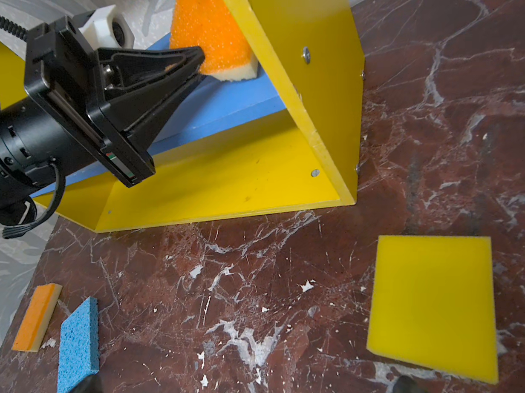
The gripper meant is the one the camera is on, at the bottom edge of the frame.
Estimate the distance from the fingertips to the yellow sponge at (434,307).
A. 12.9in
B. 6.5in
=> B.
